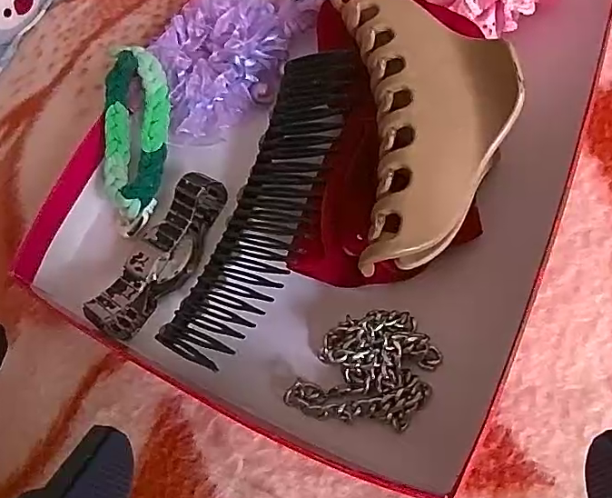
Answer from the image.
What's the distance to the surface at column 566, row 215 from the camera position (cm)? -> 19.2 centimeters.
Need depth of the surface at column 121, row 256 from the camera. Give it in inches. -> 9.7 inches.
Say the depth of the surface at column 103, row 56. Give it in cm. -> 34.0 centimeters.
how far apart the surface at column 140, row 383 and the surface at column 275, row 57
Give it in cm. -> 15.7 centimeters.
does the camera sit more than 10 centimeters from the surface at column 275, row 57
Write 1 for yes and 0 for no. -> 1
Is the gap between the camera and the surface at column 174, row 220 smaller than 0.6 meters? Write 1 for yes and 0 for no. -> 1
